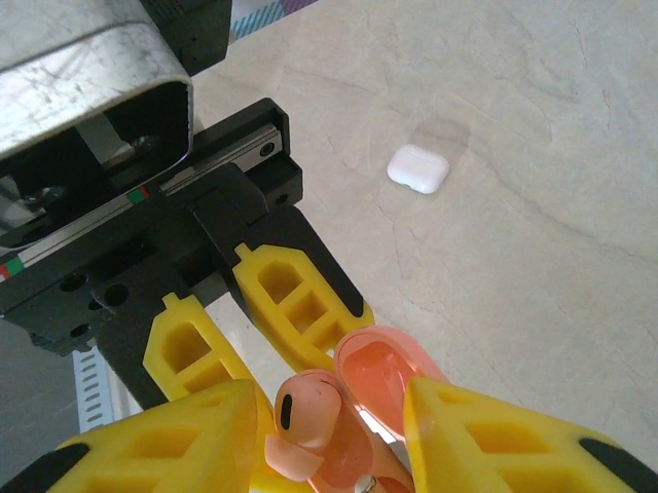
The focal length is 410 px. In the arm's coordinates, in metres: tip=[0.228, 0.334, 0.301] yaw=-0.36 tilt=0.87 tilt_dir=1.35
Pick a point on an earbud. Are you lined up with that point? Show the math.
Earbud: at (309, 412)
Going straight down, the gripper lands at: (330, 400)
Offset right in the picture ≈ -0.004 m
Offset up in the picture ≈ -0.003 m
Picture right, in the arm's axes = (cos(yaw), sin(yaw)) = (cos(-0.36), sin(-0.36)) = (0.936, -0.352)
Picture up, in the arm's axes = (-sin(yaw), cos(yaw)) = (0.352, 0.936)
Move = offset right × picture right + offset up × picture up = -0.004 × (0.936, -0.352) + (-0.003) × (0.352, 0.936) = (-0.005, -0.001) m
New position = tip + move = (0.228, 0.334) + (-0.005, -0.001) = (0.223, 0.333) m
Distance to move = √((-0.005)² + (-0.001)²) = 0.005 m
Lined up (within 0.02 m)? 0.005 < 0.02, so yes
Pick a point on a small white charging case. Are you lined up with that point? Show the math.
Small white charging case: at (416, 167)
Going straight down, the gripper lands at: (330, 400)
Offset right in the picture ≈ 0.048 m
Offset up in the picture ≈ 0.235 m
Picture right, in the arm's axes = (cos(yaw), sin(yaw)) = (cos(-0.36), sin(-0.36)) = (0.936, -0.352)
Picture up, in the arm's axes = (-sin(yaw), cos(yaw)) = (0.352, 0.936)
Move = offset right × picture right + offset up × picture up = 0.048 × (0.936, -0.352) + 0.235 × (0.352, 0.936) = (0.128, 0.203) m
New position = tip + move = (0.228, 0.334) + (0.128, 0.203) = (0.356, 0.537) m
Distance to move = √(0.128² + 0.203²) = 0.240 m
Lined up (within 0.02 m)? 0.240 ≥ 0.02, so no
